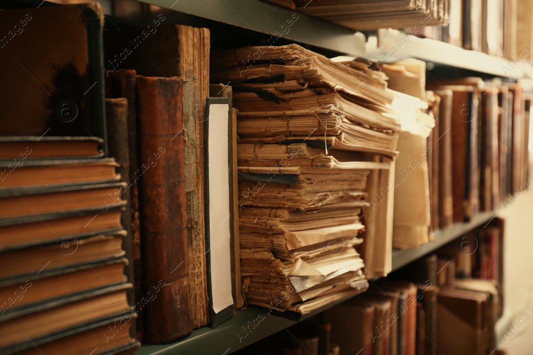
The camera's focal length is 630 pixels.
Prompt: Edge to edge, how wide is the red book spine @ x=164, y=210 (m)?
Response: Approx. 0.039 metres

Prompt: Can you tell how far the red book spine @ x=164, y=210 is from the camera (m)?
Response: Approx. 0.565 metres

